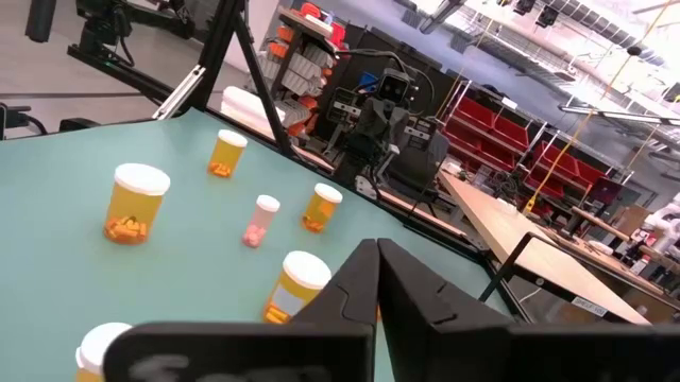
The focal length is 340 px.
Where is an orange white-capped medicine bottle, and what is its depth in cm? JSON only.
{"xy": [142, 181], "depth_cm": 30.4}
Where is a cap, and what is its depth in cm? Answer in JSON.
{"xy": [86, 360], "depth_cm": 16.9}
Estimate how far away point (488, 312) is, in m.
0.061
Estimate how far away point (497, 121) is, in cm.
402.2
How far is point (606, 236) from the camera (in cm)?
324.6
